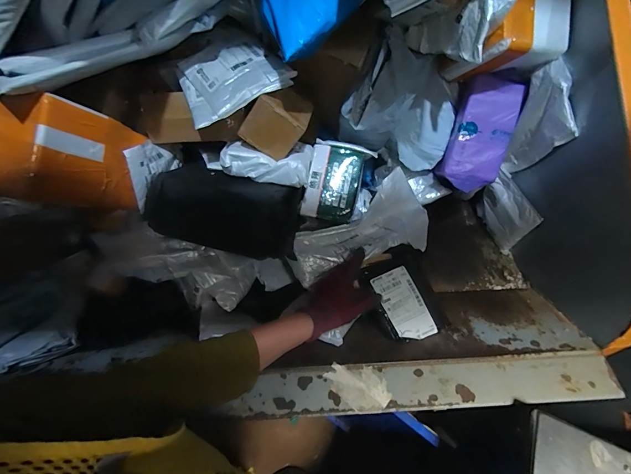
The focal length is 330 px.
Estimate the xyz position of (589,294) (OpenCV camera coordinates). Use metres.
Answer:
(0.503, 0.106, 0.611)

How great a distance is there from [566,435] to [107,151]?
0.801 m

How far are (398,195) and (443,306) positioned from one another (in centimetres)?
23.2

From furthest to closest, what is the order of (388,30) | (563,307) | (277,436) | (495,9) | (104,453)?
(277,436), (563,307), (388,30), (495,9), (104,453)

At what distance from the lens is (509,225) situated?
71.2 cm

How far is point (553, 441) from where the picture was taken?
16.58 inches

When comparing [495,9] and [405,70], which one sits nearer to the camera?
[495,9]

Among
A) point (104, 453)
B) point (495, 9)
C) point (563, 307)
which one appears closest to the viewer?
point (104, 453)

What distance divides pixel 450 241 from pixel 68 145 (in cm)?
75.0

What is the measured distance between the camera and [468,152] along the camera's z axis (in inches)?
25.61

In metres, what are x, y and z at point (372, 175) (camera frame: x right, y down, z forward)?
(0.135, -0.145, 0.781)

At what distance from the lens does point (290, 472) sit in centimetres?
108.3

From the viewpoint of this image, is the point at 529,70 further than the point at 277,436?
No

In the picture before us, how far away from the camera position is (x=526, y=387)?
50.1 centimetres

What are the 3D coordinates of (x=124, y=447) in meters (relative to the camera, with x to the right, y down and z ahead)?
(-0.134, 0.149, 0.235)

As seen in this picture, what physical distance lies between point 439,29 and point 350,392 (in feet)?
1.980

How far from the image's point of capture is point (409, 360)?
52.4 cm

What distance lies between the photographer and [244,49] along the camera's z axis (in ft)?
1.888

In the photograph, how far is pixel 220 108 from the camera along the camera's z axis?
542 mm

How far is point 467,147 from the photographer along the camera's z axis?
0.649 metres

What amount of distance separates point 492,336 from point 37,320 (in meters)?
0.738

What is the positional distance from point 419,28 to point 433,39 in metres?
0.034
